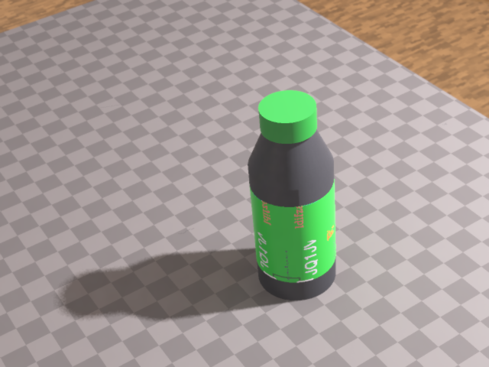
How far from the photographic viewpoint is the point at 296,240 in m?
0.487

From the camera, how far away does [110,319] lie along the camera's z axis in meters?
0.517

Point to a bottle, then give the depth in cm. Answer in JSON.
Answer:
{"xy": [293, 199], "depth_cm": 46.9}

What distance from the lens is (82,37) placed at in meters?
0.781

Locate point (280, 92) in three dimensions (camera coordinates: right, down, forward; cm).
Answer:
(1.9, -4.8, 47.0)

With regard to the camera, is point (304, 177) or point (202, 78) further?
point (202, 78)

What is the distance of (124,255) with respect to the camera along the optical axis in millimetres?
558

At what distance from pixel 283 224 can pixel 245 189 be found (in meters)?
0.122

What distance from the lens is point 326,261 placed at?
1.665ft

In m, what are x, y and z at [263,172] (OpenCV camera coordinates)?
(0.010, -0.006, 0.468)

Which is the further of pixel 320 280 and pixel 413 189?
pixel 413 189

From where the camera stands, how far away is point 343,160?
2.020 feet

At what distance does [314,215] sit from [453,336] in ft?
0.334

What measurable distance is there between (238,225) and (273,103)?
130 millimetres

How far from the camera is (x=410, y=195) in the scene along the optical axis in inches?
22.91

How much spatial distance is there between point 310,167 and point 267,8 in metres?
0.363

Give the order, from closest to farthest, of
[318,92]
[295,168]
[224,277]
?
[295,168], [224,277], [318,92]

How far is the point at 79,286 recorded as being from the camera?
540mm
